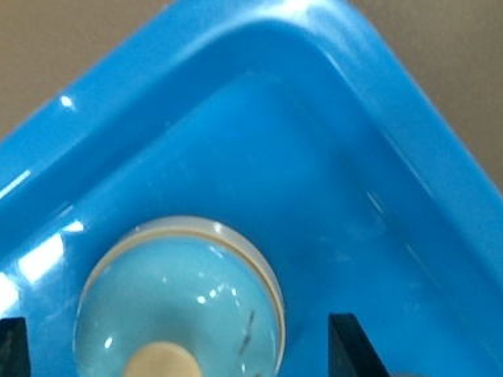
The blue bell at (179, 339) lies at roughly 131 millimetres from the camera.
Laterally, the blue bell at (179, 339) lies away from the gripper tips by 2 millimetres to the right.
